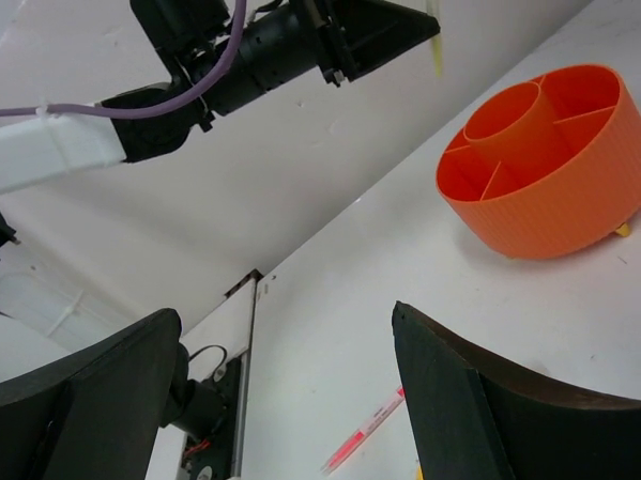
How much reach is still needed along the approach axis to get level with the pink pen at x=366, y=430? Give it in inches. Format: JSON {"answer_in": 1.8}
Is the pink pen at x=366, y=430 located at the right of the gripper, in this picture? Format: JSON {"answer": true}
